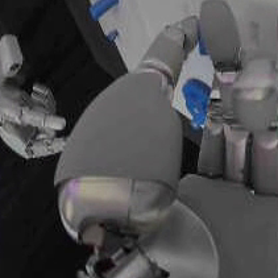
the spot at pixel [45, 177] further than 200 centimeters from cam no
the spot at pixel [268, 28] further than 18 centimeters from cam no
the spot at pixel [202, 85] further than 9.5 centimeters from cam yes
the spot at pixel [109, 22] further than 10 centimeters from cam yes
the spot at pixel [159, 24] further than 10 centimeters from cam yes
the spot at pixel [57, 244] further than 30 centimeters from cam yes
